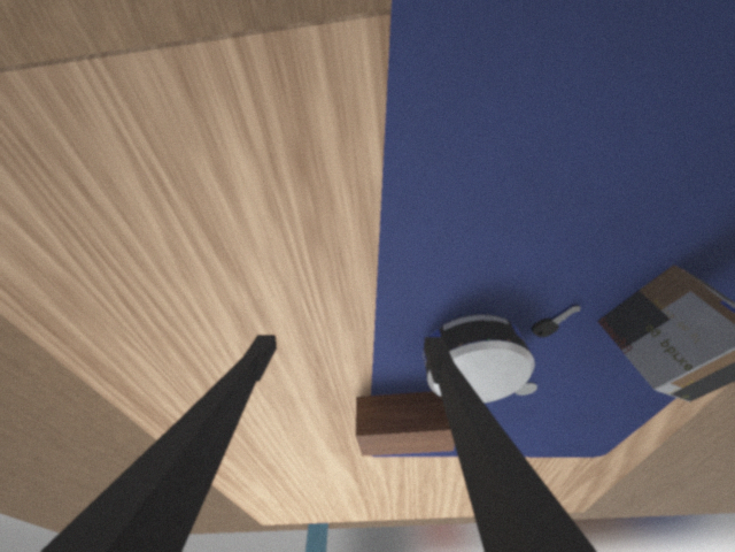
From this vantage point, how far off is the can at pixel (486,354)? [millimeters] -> 221
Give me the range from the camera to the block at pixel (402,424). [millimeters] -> 291
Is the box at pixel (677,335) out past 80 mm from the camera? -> Yep
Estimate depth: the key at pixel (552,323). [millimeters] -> 246
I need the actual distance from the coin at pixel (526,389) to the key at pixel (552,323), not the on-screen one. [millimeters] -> 102
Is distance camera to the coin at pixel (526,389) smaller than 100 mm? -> Nope
